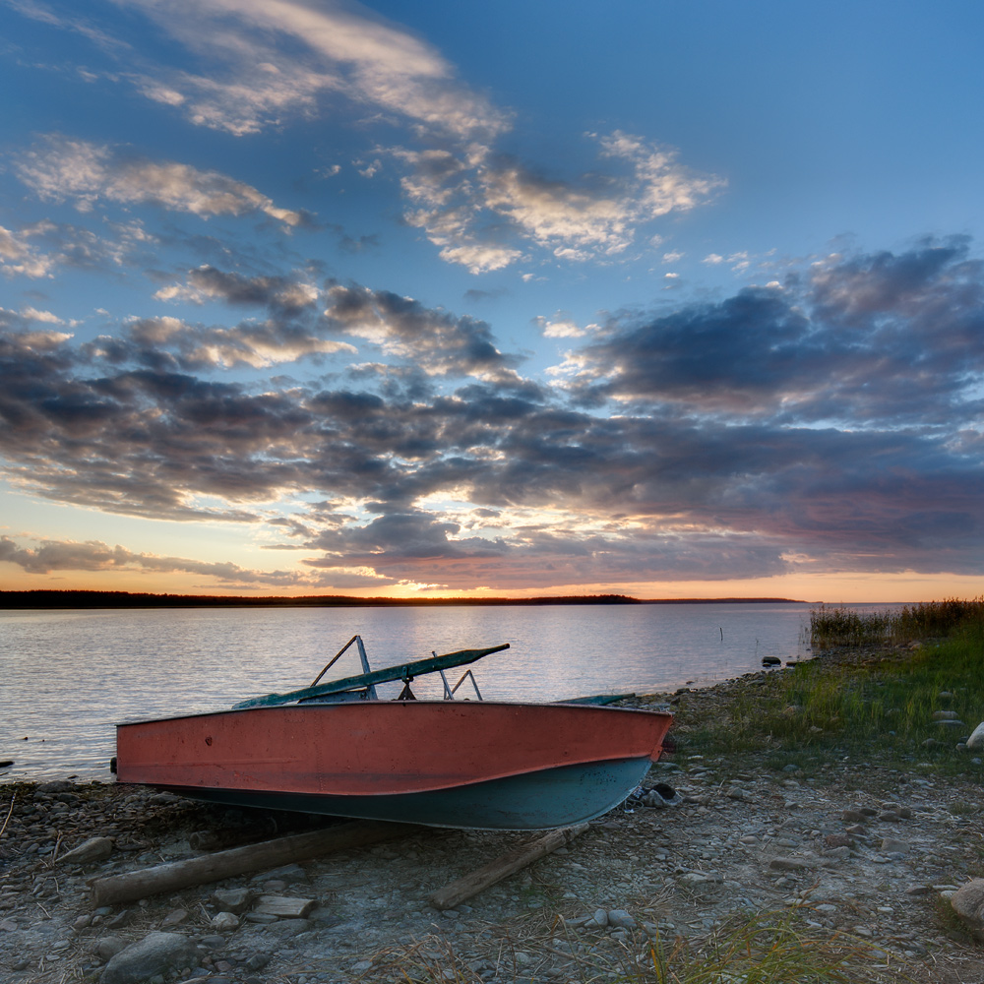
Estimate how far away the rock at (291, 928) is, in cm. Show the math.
Edge pixels: (264, 928), (312, 924)
True size: about 34.5 cm
Size in pixels = sqrt((312 - 264)^2 + (928 - 924)^2) = 48 px
Focal length: about 650 px
Depth = focal length * true size / size in pixels = 650 * 34.5 / 48 = 467.2 cm
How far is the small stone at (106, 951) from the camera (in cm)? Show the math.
Edge pixels: (94, 957), (119, 937)
True size: about 21.6 cm
Size in pixels = sqrt((119 - 94)^2 + (957 - 937)^2) = 32 px
Depth = focal length * true size / size in pixels = 650 * 21.6 / 32 = 438.8 cm
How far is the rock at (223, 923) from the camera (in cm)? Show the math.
Edge pixels: (210, 922), (240, 922)
True size: about 21.4 cm
Size in pixels = 240 - 210 = 30 px
Depth = focal length * true size / size in pixels = 650 * 21.4 / 30 = 463.7 cm
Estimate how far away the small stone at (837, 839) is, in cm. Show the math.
Edge pixels: (824, 841), (854, 839)
True size: about 27.6 cm
Size in pixels = sqrt((854 - 824)^2 + (841 - 839)^2) = 30 px
Depth = focal length * true size / size in pixels = 650 * 27.6 / 30 = 598.0 cm
